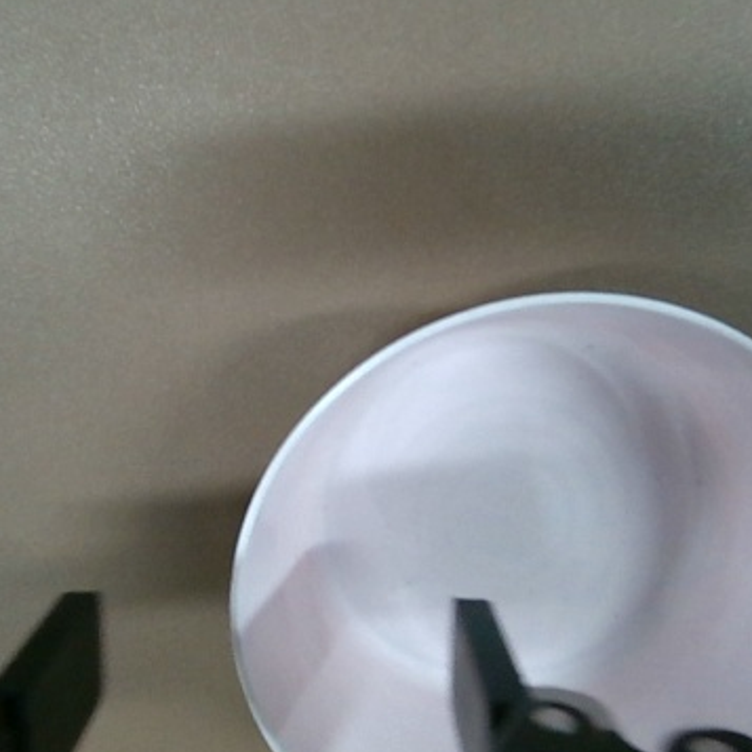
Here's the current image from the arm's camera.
Left/right offset of the pink bowl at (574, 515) with respect to the end effector? (in cm)
Right: 6.7 centimeters.

